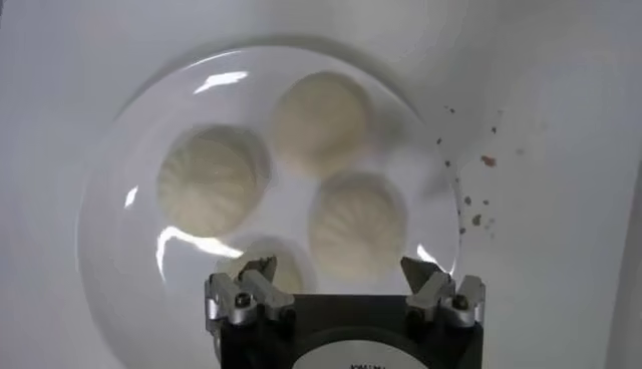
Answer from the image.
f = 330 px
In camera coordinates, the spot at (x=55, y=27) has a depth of 28.5 centimeters.
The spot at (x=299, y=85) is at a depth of 27.5 centimeters.
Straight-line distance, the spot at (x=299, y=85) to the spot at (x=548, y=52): 23.7 centimeters.
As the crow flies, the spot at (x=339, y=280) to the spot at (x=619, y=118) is 30.7 centimeters.
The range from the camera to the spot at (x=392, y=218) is 29.4 centimeters.
